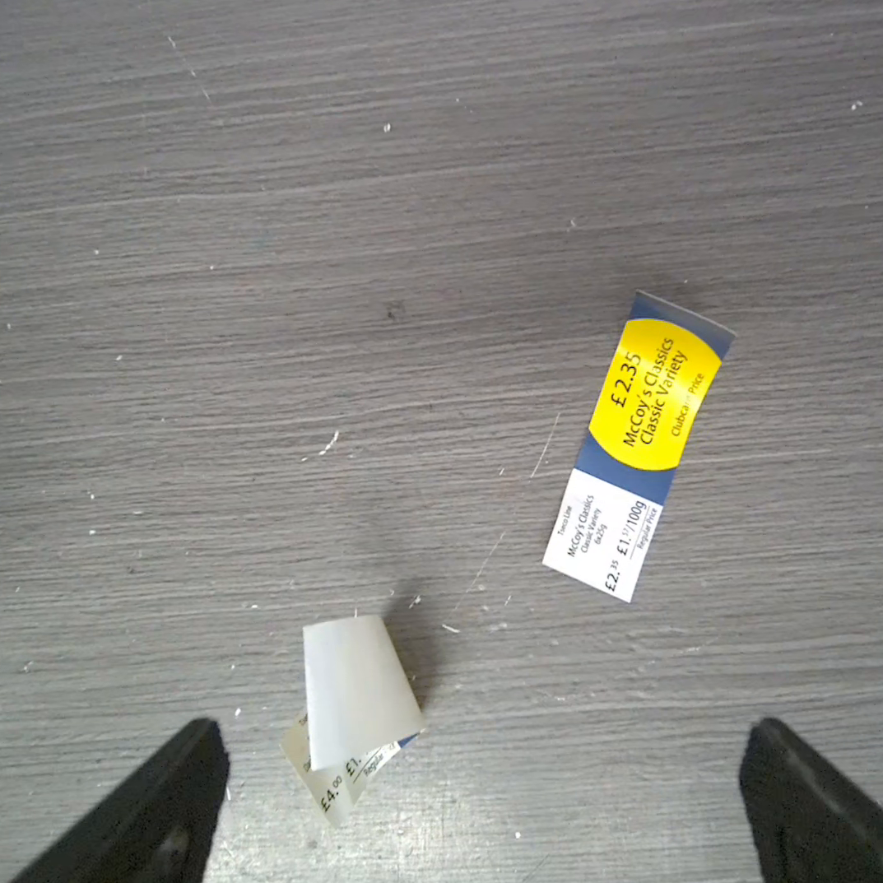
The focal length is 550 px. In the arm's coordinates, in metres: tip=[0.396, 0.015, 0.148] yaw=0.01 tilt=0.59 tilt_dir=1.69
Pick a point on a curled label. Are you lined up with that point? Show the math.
Curled label: at (358, 708)
Where the gripper would land: (521, 603)
Error right in the picture: about -0.051 m
Error up in the picture: about -0.024 m
Picture right, in the arm's axes = (cos(yaw), sin(yaw)) = (cos(0.01), sin(0.01)) = (1.000, 0.010)
Picture up, in the arm's axes = (-sin(yaw), cos(yaw)) = (-0.010, 1.000)
Move = error right * picture right + error up * picture up = -0.051 * (1.000, 0.010) + (-0.024) * (-0.010, 1.000) = (-0.051, -0.025) m
New position = tip + move = (0.396, 0.015) + (-0.051, -0.025) = (0.345, -0.010) m
Distance to move = sqrt((-0.051)^2 + (-0.025)^2) = 0.057 m
Lined up (within 0.02 m)? 0.057 >= 0.02, so no
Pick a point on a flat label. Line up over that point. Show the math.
Flat label: at (639, 444)
Where the gripper would land: (521, 603)
Error right in the picture: about 0.049 m
Error up in the picture: about 0.061 m
Picture right, in the arm's axes = (cos(yaw), sin(yaw)) = (cos(0.01), sin(0.01)) = (1.000, 0.010)
Picture up, in the arm's axes = (-sin(yaw), cos(yaw)) = (-0.010, 1.000)
Move = error right * picture right + error up * picture up = 0.049 * (1.000, 0.010) + 0.061 * (-0.010, 1.000) = (0.048, 0.061) m
New position = tip + move = (0.396, 0.015) + (0.048, 0.061) = (0.444, 0.076) m
Distance to move = sqrt(0.048^2 + 0.061^2) = 0.078 m
Already lined up (within 0.02 m)? 0.078 >= 0.02, so no
